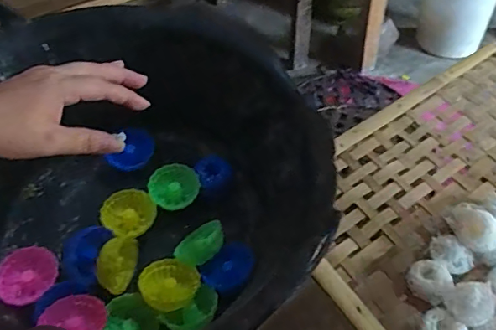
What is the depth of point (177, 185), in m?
0.595
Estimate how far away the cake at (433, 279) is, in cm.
58.7
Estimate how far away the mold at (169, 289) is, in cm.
51.4
